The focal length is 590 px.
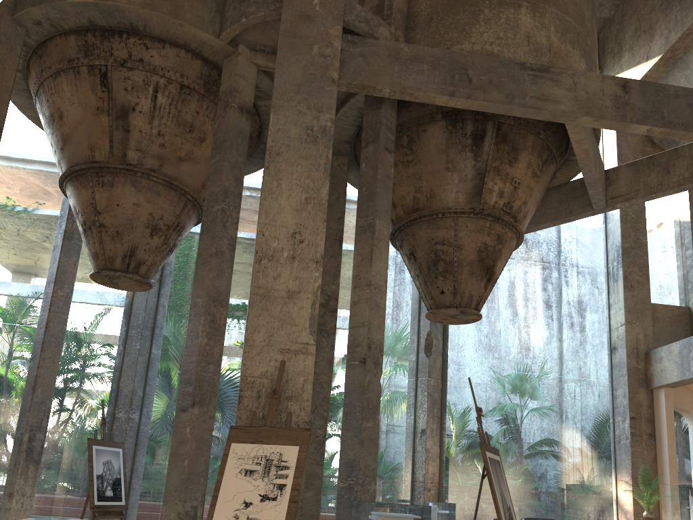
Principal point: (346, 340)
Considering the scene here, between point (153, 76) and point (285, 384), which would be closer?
point (285, 384)

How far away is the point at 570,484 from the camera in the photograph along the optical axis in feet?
161

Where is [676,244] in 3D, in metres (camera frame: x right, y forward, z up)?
(25.13, 45.30, 7.29)

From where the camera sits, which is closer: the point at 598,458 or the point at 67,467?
the point at 67,467

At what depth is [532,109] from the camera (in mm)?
7172

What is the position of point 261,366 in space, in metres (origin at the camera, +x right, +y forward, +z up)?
(-0.73, 5.14, -0.23)

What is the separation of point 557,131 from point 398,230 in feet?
8.50

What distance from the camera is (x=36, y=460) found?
29.2ft

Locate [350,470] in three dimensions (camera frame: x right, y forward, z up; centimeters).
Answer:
(4, 652, -143)

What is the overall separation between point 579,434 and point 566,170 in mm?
46149

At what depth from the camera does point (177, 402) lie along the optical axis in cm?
655

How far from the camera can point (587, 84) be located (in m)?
7.36

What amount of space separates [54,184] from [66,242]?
38.0 m

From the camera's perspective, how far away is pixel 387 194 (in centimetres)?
741

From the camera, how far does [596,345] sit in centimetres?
5260

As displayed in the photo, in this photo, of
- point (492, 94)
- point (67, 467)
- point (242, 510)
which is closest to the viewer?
point (242, 510)

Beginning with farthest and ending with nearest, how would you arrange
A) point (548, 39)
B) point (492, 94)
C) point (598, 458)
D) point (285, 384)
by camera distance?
point (598, 458)
point (548, 39)
point (492, 94)
point (285, 384)

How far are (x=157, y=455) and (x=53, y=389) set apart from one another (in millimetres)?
31283

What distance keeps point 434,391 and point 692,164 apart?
17.9 feet

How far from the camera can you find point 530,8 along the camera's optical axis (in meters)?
7.65

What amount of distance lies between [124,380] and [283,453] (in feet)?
22.5

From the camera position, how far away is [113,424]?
33.8ft

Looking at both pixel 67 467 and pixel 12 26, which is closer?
pixel 12 26
